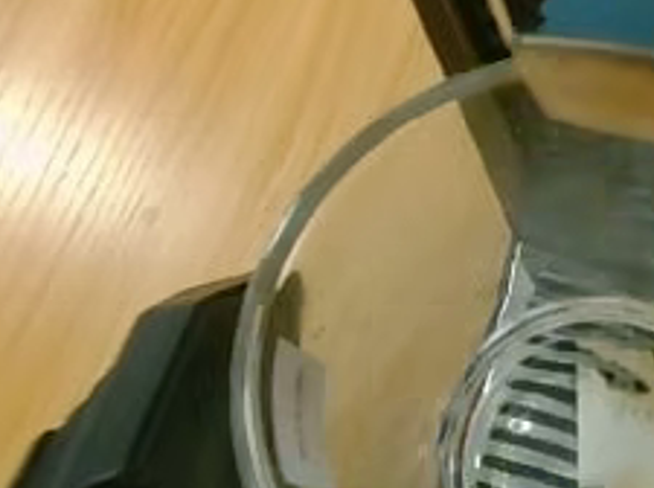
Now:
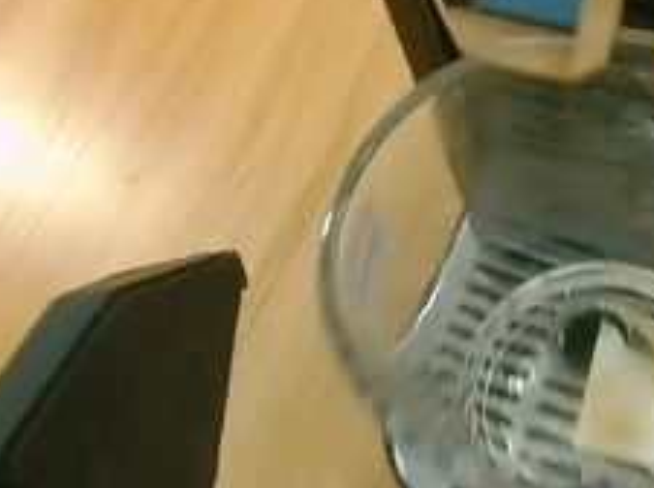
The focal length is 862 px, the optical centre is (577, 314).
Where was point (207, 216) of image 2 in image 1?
[234, 248]
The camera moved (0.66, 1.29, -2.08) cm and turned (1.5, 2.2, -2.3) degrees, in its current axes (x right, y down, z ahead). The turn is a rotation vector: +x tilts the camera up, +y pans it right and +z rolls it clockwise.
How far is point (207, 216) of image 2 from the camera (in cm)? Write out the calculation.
In image 1: (234, 248)
Lens distortion: small
Without the rotation = (234, 248) rotated by (-1.5, -2.2, 2.3) degrees = (198, 255)
Shift in y = 255 - 216 = 39 px
Pixels from centre = 255 - 314 = -59 px
Depth = (focal length × move down - pixels from centre × move ahead) / shift = (862 × 1.29 - (-59) × (-2.08)) / 39 = (1111.98 - 122.72) / 39 = 989.26 / 39 = 25.4 cm
